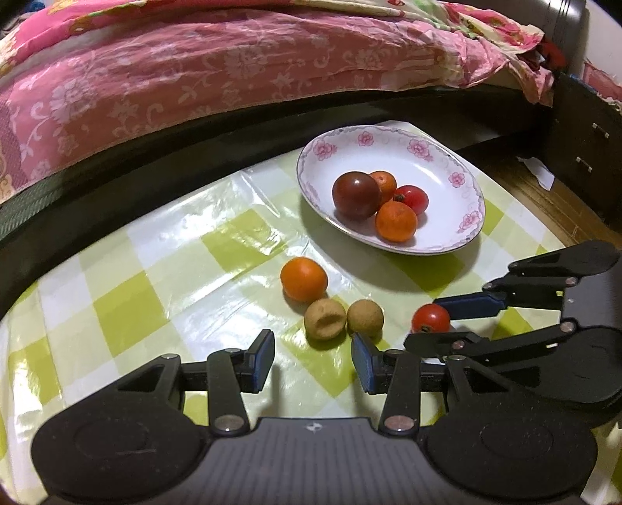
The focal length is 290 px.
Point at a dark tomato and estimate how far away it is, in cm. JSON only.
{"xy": [356, 194], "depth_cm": 22.2}
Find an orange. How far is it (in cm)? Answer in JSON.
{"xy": [304, 280], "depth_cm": 19.5}
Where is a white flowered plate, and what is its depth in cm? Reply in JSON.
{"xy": [447, 163], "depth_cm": 27.9}
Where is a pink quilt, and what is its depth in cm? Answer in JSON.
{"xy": [233, 66], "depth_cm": 21.3}
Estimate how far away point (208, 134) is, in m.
0.24
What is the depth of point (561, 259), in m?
0.13
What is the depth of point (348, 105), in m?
0.31
